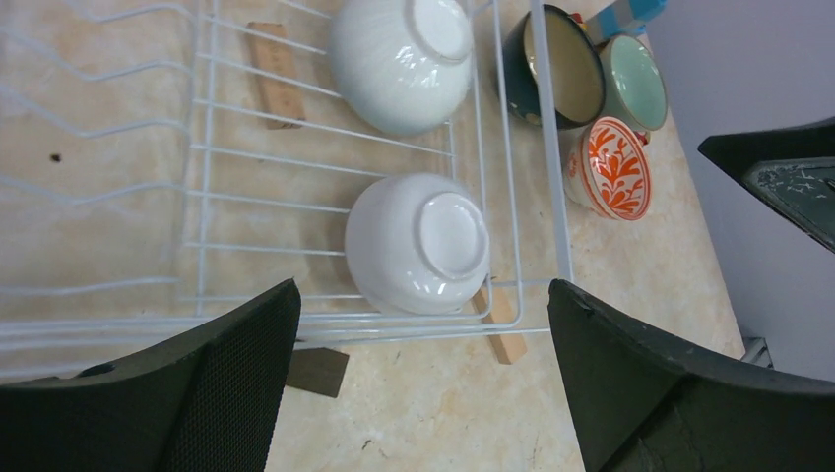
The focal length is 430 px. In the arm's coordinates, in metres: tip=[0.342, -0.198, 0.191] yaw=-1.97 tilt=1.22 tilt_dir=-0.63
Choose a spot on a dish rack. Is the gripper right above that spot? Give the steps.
Dish rack: pixel (152, 256)
Spot straight below the gripper: (288, 324)
Error right in the image ≈ -0.086 m
Error up in the image ≈ 0.036 m
Image right, in the arm's axes = (cos(yaw), sin(yaw)) = (cos(-1.97), sin(-1.97)) = (-0.389, -0.921)
Image up, in the arm's axes = (-sin(yaw), cos(yaw)) = (0.921, -0.389)
Move = error right · image right + error up · image up = -0.086 · (-0.389, -0.921) + 0.036 · (0.921, -0.389) = (0.067, 0.065) m
New position = tip + move = (0.342, -0.198) + (0.067, 0.065) = (0.409, -0.133) m
Distance to move = √(0.067² + 0.065²) = 0.093 m
Lined up (within 0.02 m)? 0.093 ≥ 0.02, so no
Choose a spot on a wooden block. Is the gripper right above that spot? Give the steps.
Wooden block: pixel (271, 54)
Spot straight below the gripper: (288, 324)
Error right in the image ≈ -0.037 m
Error up in the image ≈ 0.186 m
Image right, in the arm's axes = (cos(yaw), sin(yaw)) = (cos(-1.97), sin(-1.97)) = (-0.389, -0.921)
Image up, in the arm's axes = (-sin(yaw), cos(yaw)) = (0.921, -0.389)
Move = error right · image right + error up · image up = -0.037 · (-0.389, -0.921) + 0.186 · (0.921, -0.389) = (0.186, -0.038) m
New position = tip + move = (0.342, -0.198) + (0.186, -0.038) = (0.528, -0.236) m
Distance to move = √(0.186² + (-0.038)²) = 0.190 m
Lined up (within 0.02 m)? 0.190 ≥ 0.02, so no
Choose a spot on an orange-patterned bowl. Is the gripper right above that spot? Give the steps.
Orange-patterned bowl: pixel (610, 176)
Spot straight below the gripper: (288, 324)
Error right in the image ≈ 0.350 m
Error up in the image ≈ 0.186 m
Image right, in the arm's axes = (cos(yaw), sin(yaw)) = (cos(-1.97), sin(-1.97)) = (-0.389, -0.921)
Image up, in the arm's axes = (-sin(yaw), cos(yaw)) = (0.921, -0.389)
Move = error right · image right + error up · image up = 0.350 · (-0.389, -0.921) + 0.186 · (0.921, -0.389) = (0.035, -0.395) m
New position = tip + move = (0.342, -0.198) + (0.035, -0.395) = (0.377, -0.593) m
Distance to move = √(0.035² + (-0.395)²) = 0.397 m
Lined up (within 0.02 m)? 0.397 ≥ 0.02, so no
